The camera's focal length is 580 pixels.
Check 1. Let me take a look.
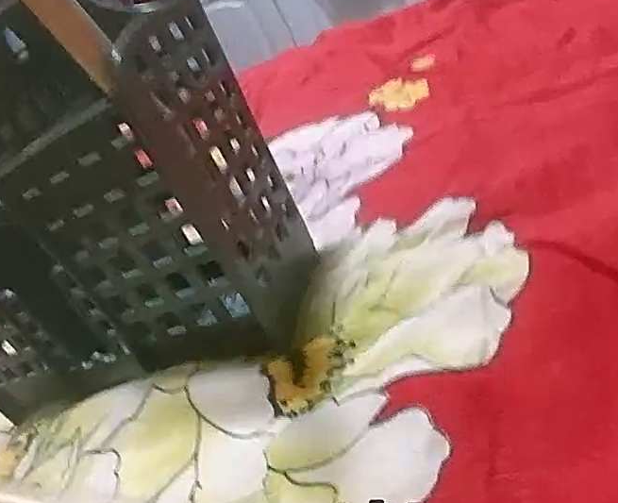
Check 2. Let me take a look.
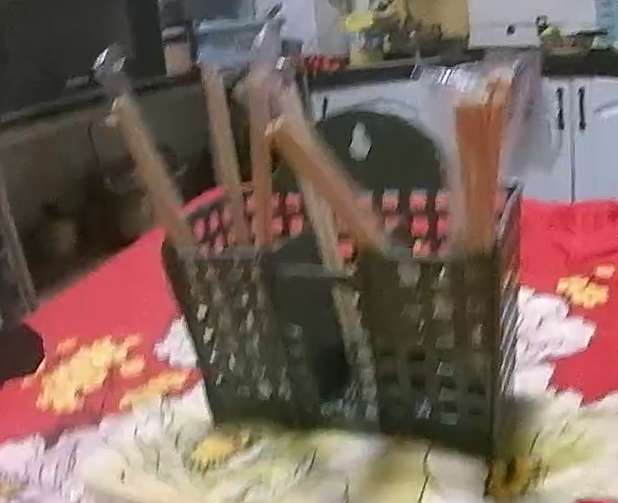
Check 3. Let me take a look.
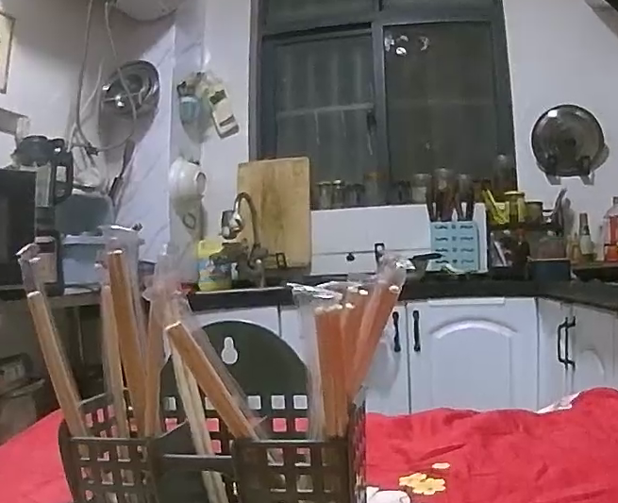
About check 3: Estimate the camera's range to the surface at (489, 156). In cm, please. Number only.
239.1
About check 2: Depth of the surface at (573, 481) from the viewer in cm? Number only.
22.5
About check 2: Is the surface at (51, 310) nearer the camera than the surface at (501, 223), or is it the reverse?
surface at (501, 223)
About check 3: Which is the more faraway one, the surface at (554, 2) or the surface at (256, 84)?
surface at (256, 84)
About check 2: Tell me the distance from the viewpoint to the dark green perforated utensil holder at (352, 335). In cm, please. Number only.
27.5
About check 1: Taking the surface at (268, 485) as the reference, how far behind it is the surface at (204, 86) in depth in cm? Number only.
3.8
